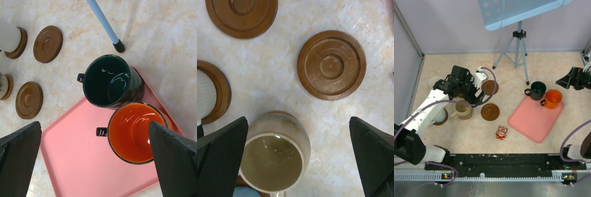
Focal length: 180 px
Is the orange cup at (132, 132) inside 30 centimetres of the manipulator's finger tips?

yes

Need to know: does aligning with the dark green cup at (112, 80) require a leftward move of the jaws?

no

how far ahead of the gripper tips is the dark green cup at (112, 80) along its axis

About 18.7 centimetres.

